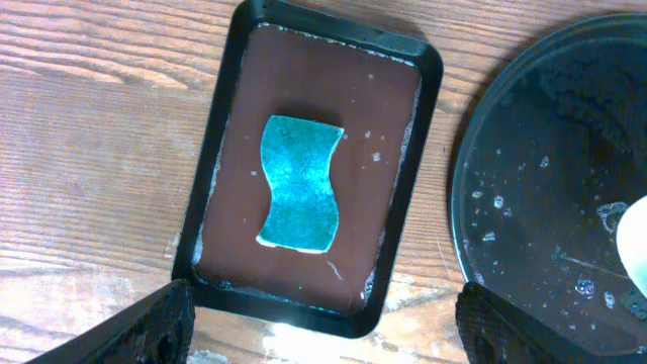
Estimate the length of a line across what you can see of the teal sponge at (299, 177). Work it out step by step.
Real span ≈ 11.6 cm
Endpoints: (296, 250), (303, 119)
Span in the image = √((303 − 296)² + (250 − 119)²) = 131 px
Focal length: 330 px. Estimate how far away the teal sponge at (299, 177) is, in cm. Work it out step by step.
Depth = focal length × real span ÷ span in the image = 330 × 11.6 ÷ 131 = 29.2 cm
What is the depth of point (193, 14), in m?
0.310
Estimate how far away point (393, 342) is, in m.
0.337
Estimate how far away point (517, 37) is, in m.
0.329
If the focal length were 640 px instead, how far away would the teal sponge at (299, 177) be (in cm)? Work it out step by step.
Depth = focal length × real span ÷ span in the image = 640 × 11.6 ÷ 131 = 56.7 cm
